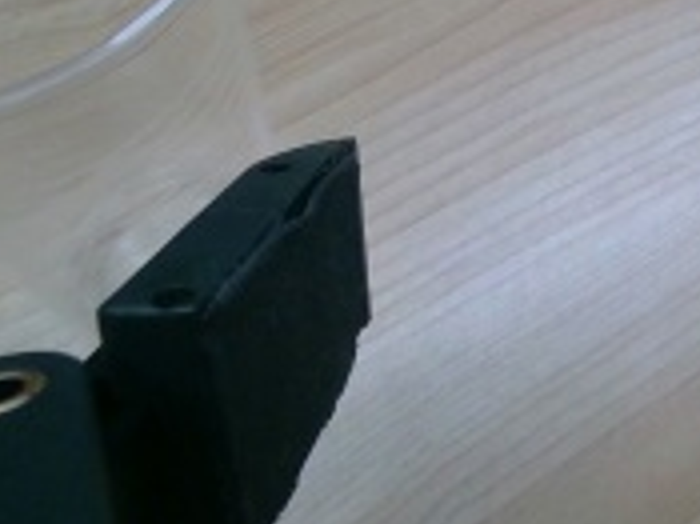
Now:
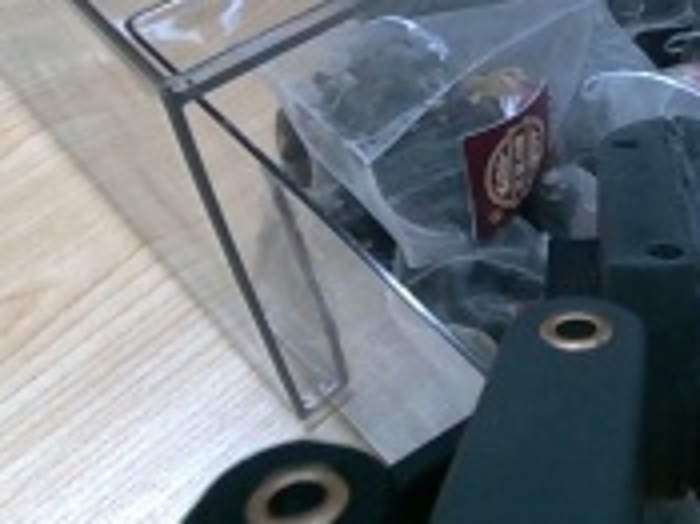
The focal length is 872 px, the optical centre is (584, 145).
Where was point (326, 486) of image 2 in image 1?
on the gripper
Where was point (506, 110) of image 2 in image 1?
out of view
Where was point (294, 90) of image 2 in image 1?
out of view
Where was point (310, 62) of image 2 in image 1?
out of view
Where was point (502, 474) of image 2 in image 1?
on the gripper
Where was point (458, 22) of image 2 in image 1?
out of view
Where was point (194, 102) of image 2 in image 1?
out of view
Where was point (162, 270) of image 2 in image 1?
out of view
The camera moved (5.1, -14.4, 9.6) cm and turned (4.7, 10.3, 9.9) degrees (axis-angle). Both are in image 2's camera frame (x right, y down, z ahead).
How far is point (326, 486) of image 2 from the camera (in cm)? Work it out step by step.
In image 1: it moves with the camera, so can't triangulate
Depth by eye ≈ 5.8 cm
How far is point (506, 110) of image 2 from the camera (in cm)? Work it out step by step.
In image 1: out of view, so can't triangulate
Depth by eye ≈ 13.2 cm
